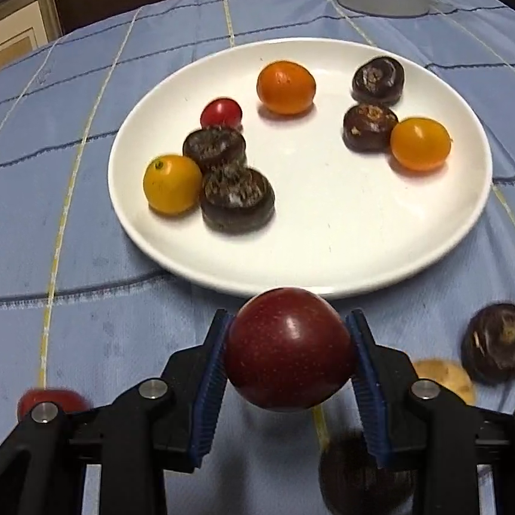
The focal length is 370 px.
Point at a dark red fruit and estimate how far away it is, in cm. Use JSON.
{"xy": [290, 349], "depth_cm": 9.0}
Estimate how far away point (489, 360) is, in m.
0.146
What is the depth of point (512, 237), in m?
0.205
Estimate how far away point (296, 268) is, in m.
0.199
